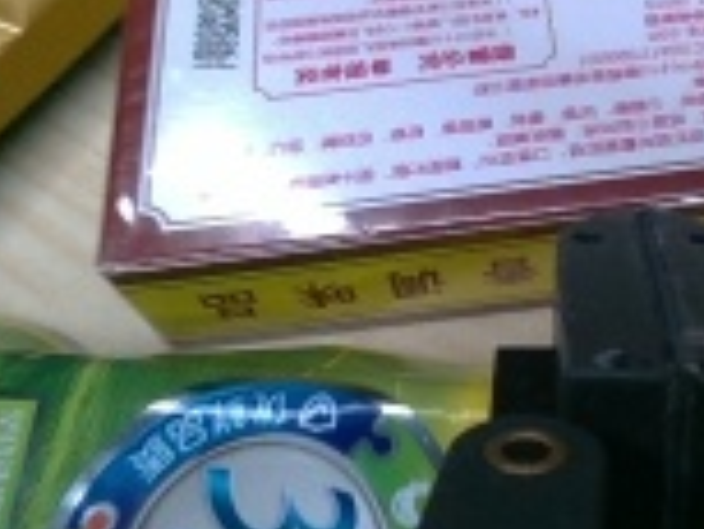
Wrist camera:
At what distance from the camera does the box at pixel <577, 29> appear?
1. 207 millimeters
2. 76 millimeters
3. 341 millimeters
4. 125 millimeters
4. 125 millimeters

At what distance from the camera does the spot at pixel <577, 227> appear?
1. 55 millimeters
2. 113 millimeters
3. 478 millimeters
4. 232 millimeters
2. 113 millimeters

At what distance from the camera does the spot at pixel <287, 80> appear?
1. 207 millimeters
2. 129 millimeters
2. 129 millimeters

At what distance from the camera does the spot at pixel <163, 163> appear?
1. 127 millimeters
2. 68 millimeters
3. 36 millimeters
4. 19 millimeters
1. 127 millimeters

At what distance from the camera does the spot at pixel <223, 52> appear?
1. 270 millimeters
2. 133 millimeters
2. 133 millimeters

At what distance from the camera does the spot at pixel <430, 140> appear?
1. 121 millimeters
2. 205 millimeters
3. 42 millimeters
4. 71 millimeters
1. 121 millimeters

